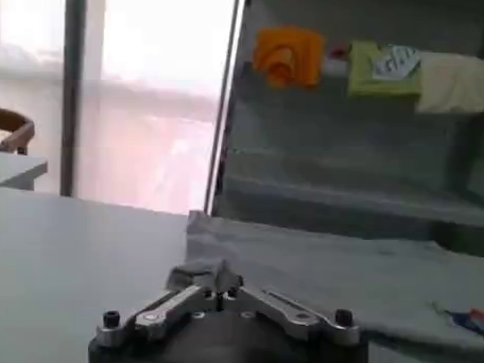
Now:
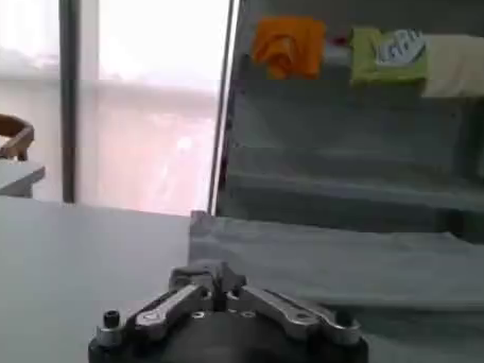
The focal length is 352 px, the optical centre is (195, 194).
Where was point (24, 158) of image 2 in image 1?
[24, 153]
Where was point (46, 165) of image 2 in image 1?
[48, 159]
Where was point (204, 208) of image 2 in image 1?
[201, 208]
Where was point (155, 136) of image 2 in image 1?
[154, 137]
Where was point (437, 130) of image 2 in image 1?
[430, 144]
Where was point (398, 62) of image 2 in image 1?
[394, 76]
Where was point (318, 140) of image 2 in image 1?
[315, 149]
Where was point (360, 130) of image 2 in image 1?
[355, 140]
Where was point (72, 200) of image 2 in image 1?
[70, 195]
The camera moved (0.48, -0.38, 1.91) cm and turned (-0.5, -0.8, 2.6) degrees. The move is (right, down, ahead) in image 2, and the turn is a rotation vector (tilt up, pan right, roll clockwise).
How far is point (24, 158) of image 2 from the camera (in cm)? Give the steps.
Match in image 1: (24, 153)
Lens distortion: small
With the camera's turn undone = (24, 153) rotated by (0.5, 0.8, -2.6) degrees = (28, 158)
Shift in x = 28 - 24 = 4 px, too small to triangulate
Estimated depth ≈ 128.9 cm
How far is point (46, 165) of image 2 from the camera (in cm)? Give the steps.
Match in image 1: (48, 159)
Lens distortion: small
With the camera's turn undone = (48, 159) rotated by (0.5, 0.8, -2.6) degrees = (52, 163)
Shift in x = 52 - 46 = 6 px, too small to triangulate
Estimated depth ≈ 166.8 cm
